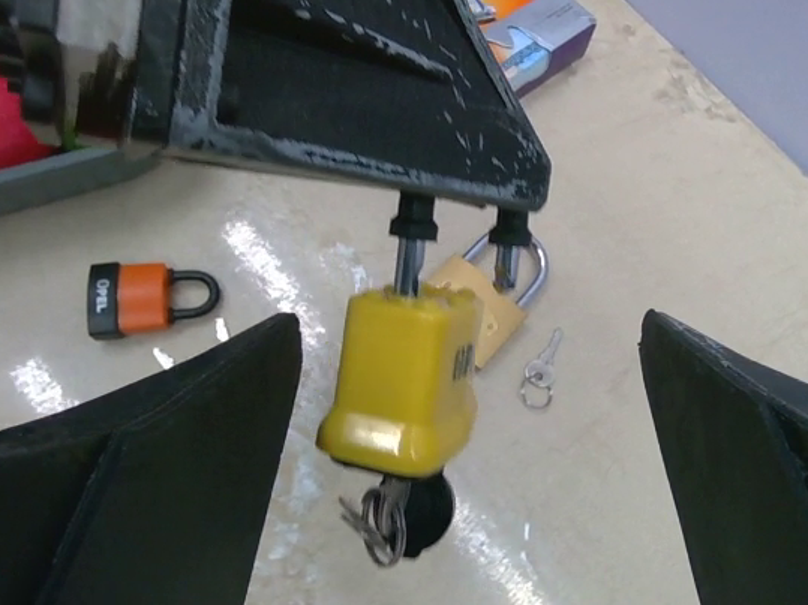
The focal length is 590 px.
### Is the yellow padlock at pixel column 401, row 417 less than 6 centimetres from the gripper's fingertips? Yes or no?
Yes

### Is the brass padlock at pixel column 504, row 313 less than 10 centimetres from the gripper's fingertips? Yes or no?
No

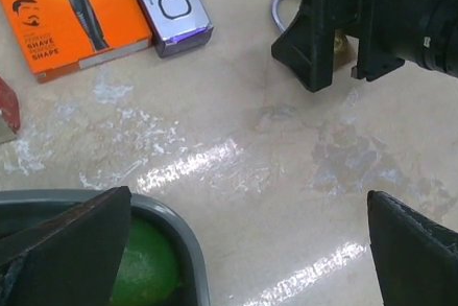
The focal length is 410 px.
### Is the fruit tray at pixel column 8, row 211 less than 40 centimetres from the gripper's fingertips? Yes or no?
Yes

